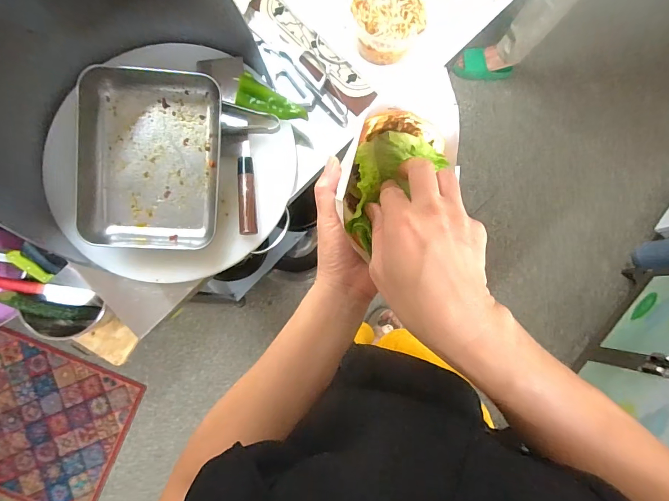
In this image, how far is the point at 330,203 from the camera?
0.33 meters

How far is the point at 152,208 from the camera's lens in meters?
0.58

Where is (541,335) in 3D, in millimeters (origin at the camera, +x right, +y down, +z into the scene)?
(766, 316, 1439)

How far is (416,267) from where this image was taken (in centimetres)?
24.5

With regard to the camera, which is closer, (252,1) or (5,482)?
(252,1)

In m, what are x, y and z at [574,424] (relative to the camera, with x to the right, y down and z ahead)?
(0.152, 0.111, 0.249)

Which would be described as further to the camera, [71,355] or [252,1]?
[71,355]

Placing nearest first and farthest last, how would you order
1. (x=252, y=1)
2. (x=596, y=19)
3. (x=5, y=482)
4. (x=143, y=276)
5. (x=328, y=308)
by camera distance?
(x=328, y=308) → (x=143, y=276) → (x=252, y=1) → (x=5, y=482) → (x=596, y=19)

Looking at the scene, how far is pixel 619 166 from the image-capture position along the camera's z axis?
156.1 cm

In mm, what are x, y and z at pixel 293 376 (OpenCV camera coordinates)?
(-36, 108, 325)

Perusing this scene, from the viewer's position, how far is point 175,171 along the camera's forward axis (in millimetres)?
577

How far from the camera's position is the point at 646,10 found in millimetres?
1545

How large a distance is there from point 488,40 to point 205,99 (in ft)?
4.28

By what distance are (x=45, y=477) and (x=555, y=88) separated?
233.7cm

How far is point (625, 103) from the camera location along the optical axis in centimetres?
157.6

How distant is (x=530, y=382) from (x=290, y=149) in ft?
1.60

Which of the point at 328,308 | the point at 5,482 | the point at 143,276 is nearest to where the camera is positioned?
the point at 328,308

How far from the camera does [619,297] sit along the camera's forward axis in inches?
56.38

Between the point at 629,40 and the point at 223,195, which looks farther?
the point at 629,40

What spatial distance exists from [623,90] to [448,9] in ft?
4.55

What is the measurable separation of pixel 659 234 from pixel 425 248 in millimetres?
1697

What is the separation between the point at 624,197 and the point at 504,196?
495 mm

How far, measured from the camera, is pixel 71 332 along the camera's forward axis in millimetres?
1004
